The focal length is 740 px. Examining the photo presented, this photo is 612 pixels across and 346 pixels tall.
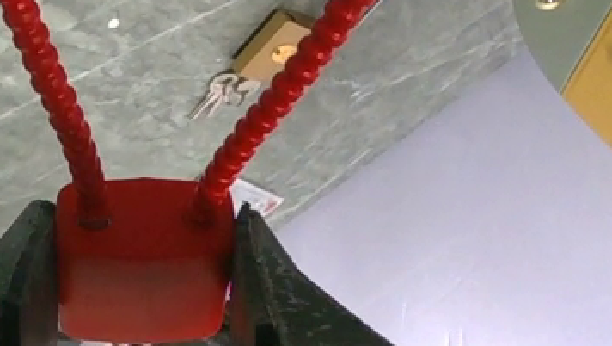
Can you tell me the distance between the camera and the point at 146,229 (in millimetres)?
130

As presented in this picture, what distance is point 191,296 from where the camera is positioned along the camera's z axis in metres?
0.13

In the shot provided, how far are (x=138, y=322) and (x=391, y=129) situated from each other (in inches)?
24.91

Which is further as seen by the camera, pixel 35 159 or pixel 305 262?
pixel 305 262

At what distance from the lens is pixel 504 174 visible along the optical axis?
83.4 cm

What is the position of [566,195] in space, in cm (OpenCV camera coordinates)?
(26.3, 2.2, 81.8)

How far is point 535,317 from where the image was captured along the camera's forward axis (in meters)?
0.80

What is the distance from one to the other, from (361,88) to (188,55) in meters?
0.23

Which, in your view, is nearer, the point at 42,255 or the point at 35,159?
the point at 42,255

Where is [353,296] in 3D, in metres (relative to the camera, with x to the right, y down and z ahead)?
(0.048, 0.134, 0.834)

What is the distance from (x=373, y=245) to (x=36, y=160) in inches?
19.67

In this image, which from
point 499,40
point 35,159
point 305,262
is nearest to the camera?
point 35,159

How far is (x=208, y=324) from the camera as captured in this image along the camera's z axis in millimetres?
138

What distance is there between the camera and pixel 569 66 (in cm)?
55.4

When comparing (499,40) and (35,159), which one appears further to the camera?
(499,40)

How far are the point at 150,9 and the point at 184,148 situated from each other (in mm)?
162

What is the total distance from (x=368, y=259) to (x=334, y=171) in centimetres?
13.2

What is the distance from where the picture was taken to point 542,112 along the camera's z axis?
842mm

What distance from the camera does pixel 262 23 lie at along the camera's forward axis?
1.420ft

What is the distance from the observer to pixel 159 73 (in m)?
0.41

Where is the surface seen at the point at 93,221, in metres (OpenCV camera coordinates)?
(-0.037, 0.008, 0.127)

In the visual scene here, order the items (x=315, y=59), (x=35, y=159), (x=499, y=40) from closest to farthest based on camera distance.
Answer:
(x=315, y=59)
(x=35, y=159)
(x=499, y=40)

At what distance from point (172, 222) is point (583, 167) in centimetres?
75.4
